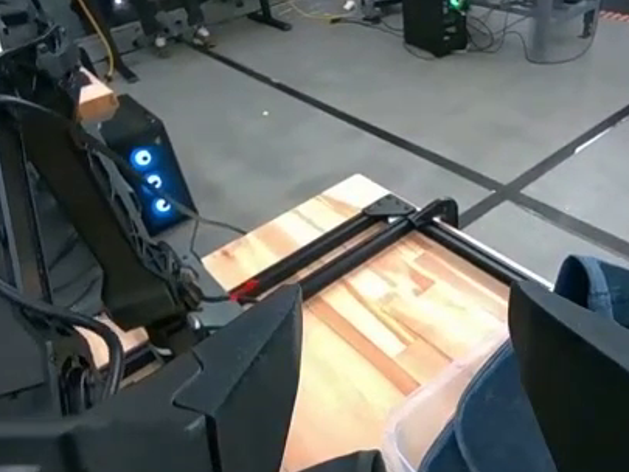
(1) Is it the spot at (x=115, y=197) or the spot at (x=485, y=128) that's closer to the camera? Answer in a sentence.
Solution: Weighing the spot at (x=115, y=197) against the spot at (x=485, y=128) for camera distance, the nearer is the spot at (x=115, y=197).
(2) Distance between the spot at (x=151, y=56) and the spot at (x=229, y=230) please
A rough figure will do. Answer in a sentence.
Solution: The distance from the spot at (x=151, y=56) to the spot at (x=229, y=230) is 275 cm.
(3) Need to know if the spot at (x=466, y=107) is further from the camera than the spot at (x=288, y=97). Yes or no?
Solution: no
(4) Ranking the spot at (x=151, y=56) and the spot at (x=229, y=230) by distance from the camera, which comes out farther? Answer in a sentence.
Solution: Measured from the camera, the farther of the spot at (x=151, y=56) and the spot at (x=229, y=230) is the spot at (x=151, y=56).
